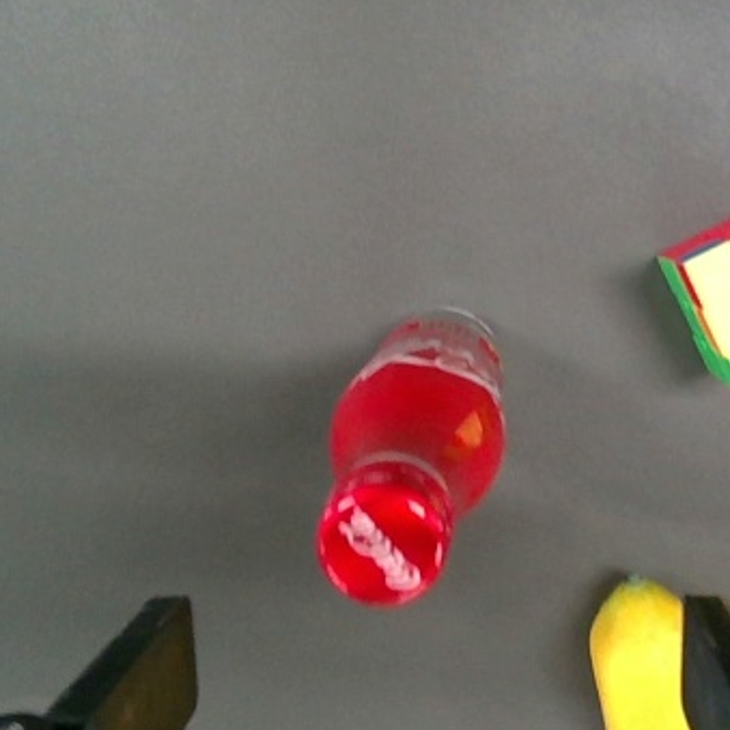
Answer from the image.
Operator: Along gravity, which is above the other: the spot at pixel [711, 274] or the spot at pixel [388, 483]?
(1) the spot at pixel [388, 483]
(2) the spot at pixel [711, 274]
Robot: 1
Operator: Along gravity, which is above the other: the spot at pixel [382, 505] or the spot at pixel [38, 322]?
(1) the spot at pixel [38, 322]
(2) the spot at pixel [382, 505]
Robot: 2
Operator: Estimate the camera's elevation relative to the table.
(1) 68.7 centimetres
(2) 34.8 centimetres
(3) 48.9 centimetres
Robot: 2
